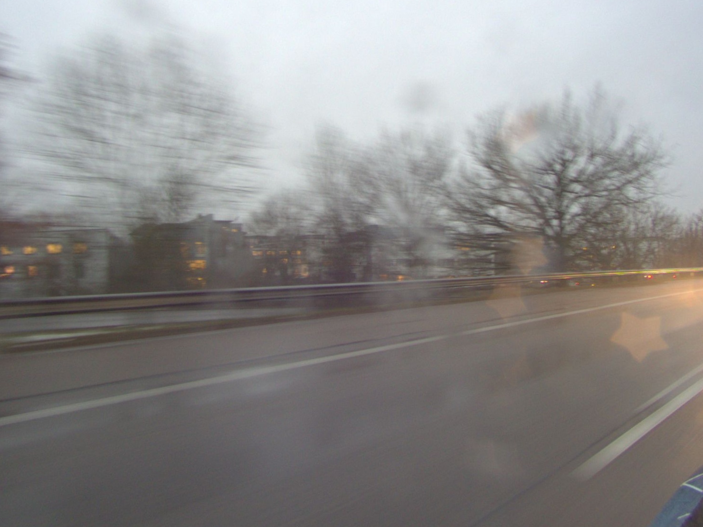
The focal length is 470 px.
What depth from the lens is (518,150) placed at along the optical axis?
26.5 m

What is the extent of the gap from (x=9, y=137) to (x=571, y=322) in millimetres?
14383

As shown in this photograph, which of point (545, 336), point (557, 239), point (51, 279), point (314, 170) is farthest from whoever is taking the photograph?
point (557, 239)

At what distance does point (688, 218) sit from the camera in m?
49.4

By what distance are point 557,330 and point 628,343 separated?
1.43 meters

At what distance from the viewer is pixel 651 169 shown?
1134 inches

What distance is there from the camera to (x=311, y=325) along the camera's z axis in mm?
9956

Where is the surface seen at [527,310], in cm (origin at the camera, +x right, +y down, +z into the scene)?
(472, 121, 1318)

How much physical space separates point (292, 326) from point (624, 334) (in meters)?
6.32

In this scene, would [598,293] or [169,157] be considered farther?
[598,293]

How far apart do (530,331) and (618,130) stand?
24.8m

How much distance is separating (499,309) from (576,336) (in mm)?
4084

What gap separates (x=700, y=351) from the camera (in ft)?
25.8

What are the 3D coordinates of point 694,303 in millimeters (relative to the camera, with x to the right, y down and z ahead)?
(10653, 1178, 15554)

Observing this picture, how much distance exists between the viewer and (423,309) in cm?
1310

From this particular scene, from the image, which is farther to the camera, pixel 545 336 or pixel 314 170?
pixel 314 170

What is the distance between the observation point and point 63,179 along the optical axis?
1310 centimetres

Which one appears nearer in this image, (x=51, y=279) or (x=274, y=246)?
(x=51, y=279)

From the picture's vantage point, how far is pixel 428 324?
10342mm

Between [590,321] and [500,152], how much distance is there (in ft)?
52.7

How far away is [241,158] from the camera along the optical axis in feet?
50.4

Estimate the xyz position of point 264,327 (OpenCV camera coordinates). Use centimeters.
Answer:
(-178, 125, 955)

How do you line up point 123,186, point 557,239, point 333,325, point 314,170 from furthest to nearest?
point 557,239 > point 314,170 > point 123,186 > point 333,325
